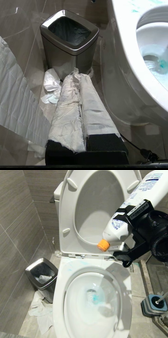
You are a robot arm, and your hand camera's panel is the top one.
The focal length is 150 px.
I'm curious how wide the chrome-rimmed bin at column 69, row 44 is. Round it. I'd say 24 cm.
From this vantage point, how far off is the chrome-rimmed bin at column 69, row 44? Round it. About 59 cm.
